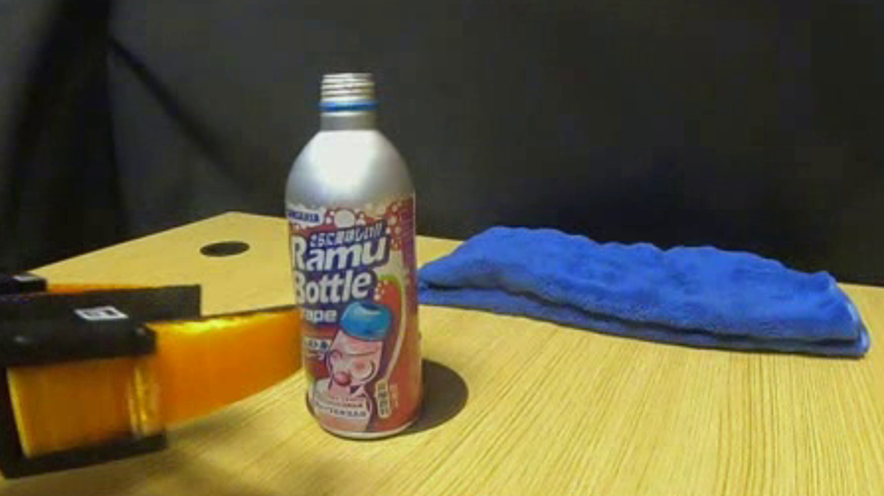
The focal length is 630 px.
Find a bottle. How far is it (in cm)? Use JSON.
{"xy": [354, 261], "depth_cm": 28.1}
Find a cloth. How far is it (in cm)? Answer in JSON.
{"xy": [697, 297], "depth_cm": 45.1}
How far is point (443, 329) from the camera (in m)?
0.461
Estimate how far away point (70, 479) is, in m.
0.241
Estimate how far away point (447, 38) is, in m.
0.601
